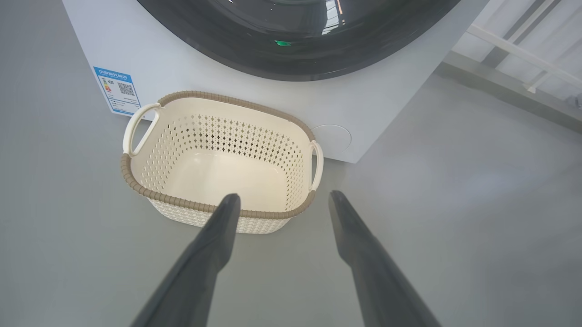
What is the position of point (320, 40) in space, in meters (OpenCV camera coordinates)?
(0.038, -0.155, 0.287)

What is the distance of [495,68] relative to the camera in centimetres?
123.6

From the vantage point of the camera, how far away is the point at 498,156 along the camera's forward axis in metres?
0.81

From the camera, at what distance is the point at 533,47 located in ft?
3.49

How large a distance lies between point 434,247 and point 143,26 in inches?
26.99

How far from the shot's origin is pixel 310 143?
1.319 ft

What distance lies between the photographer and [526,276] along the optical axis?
520 mm

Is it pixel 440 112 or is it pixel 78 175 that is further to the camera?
pixel 440 112

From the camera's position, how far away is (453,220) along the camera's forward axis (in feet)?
1.83

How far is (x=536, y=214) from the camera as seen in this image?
67.5 cm

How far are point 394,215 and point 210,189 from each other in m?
0.41

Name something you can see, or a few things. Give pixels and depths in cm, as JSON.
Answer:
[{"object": "washing machine", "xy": [386, 91], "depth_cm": 38.5}]

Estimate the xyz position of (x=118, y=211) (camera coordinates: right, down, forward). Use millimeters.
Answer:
(-285, 87, 362)

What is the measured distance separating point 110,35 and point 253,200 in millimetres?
352

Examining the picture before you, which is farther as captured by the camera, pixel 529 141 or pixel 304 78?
pixel 529 141

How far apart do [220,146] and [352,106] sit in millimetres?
280

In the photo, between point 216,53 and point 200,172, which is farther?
point 200,172

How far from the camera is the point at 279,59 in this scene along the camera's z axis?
0.998 feet
